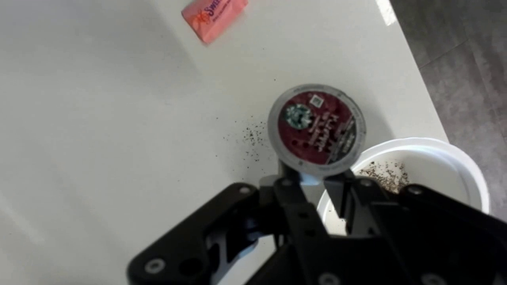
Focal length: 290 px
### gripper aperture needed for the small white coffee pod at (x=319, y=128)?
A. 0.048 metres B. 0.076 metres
A

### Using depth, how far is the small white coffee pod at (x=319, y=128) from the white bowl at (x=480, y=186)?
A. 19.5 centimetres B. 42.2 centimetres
A

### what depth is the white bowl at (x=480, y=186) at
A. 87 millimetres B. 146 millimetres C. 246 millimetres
C

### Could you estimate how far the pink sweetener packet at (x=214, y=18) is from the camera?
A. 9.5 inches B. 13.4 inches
A

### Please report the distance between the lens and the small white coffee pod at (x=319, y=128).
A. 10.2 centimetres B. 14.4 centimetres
B

